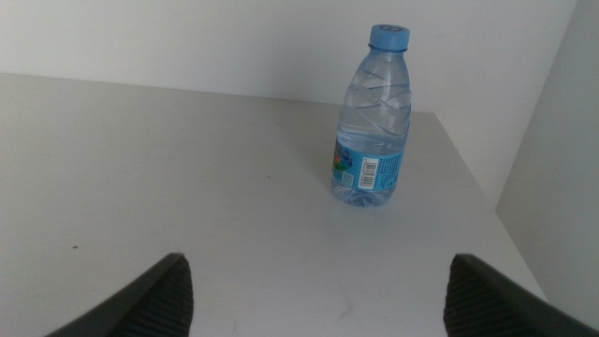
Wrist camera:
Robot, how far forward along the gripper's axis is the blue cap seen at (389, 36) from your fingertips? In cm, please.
Around 25.9 centimeters.

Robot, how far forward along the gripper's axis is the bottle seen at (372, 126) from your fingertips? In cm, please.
Around 26.6 centimeters.

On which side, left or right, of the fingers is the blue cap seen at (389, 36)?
Right.

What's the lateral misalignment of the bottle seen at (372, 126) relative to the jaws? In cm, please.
5.8 centimeters right.

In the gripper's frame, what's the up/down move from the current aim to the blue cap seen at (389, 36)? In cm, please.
5.1 centimeters up.

